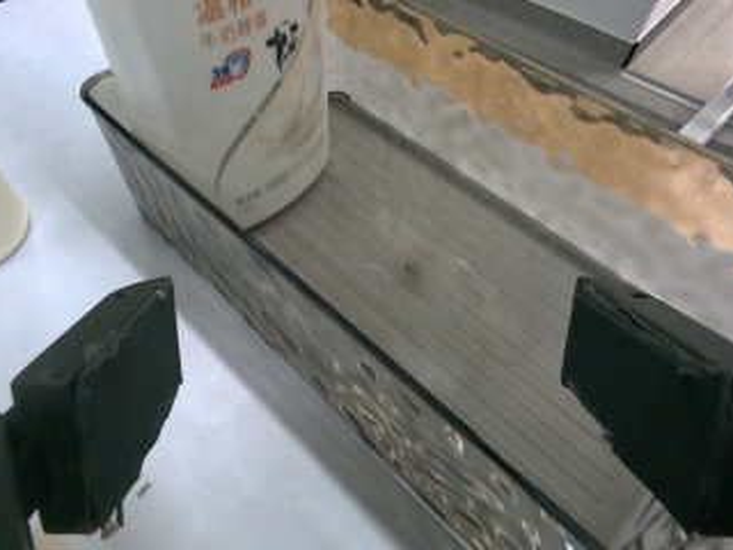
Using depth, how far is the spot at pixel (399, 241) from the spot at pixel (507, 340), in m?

0.071m

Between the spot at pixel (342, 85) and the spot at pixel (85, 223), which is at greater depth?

the spot at pixel (342, 85)

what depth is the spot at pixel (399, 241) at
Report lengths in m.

0.256m

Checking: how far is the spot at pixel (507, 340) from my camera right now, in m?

0.229m

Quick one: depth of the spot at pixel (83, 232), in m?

0.247m

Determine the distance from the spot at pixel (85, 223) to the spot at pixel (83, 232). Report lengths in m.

0.006m

